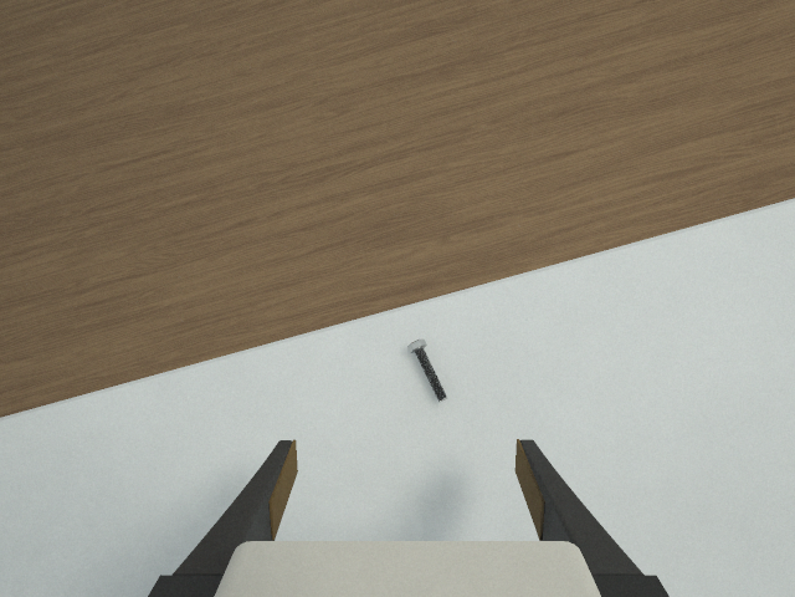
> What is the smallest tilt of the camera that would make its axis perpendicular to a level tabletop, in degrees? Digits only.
18
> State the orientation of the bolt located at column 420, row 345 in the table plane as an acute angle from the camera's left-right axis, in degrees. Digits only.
65
